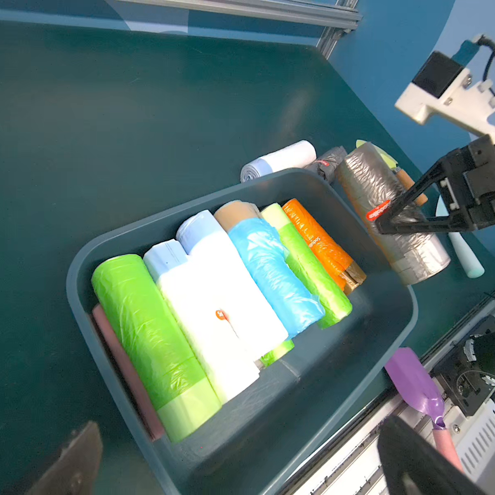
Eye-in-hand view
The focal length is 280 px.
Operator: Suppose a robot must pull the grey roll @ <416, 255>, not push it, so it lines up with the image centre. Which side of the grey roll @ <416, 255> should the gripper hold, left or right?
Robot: left
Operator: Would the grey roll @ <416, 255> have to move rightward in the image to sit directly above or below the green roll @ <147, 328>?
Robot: no
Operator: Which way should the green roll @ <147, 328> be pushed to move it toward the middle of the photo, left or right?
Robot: right
